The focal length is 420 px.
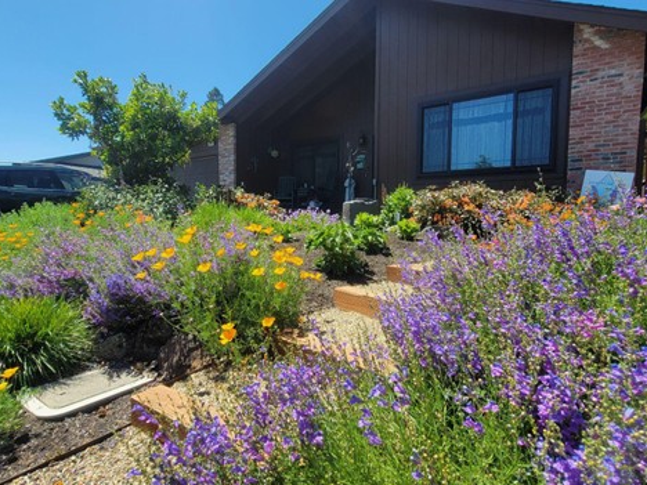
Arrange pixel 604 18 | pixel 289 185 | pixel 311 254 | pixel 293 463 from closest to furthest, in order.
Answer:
pixel 293 463, pixel 311 254, pixel 604 18, pixel 289 185

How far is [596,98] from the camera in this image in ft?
19.6

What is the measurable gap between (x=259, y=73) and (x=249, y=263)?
828 cm

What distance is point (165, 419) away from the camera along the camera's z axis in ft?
5.99

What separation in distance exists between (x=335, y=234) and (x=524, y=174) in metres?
4.46

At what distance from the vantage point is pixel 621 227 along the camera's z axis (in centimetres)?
204

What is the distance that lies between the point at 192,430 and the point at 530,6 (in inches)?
285

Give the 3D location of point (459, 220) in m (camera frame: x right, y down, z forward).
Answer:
(1.76, -0.29, 5.42)

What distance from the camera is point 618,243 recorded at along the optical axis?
5.92ft

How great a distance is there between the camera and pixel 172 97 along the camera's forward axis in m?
10.2

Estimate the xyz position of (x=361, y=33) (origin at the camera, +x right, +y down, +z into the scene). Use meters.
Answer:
(0.88, -4.78, 9.67)

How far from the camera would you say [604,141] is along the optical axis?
5.96m

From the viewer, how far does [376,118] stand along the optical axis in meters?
8.81

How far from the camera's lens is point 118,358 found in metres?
2.83

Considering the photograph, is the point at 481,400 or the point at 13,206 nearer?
the point at 481,400

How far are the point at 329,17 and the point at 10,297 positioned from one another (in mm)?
7748

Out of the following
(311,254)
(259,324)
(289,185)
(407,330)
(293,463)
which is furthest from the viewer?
(289,185)

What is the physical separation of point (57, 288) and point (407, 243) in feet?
11.4

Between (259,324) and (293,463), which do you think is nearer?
(293,463)

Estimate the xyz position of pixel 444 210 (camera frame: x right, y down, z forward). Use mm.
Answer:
(1644, -431, 5695)

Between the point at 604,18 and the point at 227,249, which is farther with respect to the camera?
the point at 604,18

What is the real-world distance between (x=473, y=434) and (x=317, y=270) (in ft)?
9.62

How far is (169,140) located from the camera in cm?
992
